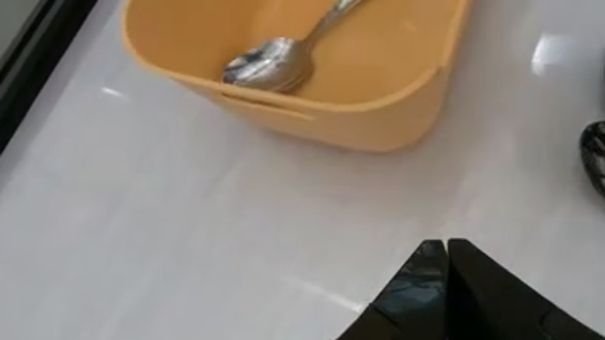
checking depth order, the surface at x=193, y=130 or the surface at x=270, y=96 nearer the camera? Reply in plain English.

The surface at x=270, y=96.

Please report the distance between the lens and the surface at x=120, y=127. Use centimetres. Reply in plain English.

It's 33.5cm away.

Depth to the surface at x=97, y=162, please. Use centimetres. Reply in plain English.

About 33.1cm from the camera.

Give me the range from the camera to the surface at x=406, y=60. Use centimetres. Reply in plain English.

It's 28.0cm away.

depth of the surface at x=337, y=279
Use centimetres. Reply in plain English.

Estimated at 25.7cm.

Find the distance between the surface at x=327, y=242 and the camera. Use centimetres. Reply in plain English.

The depth is 26.5cm.

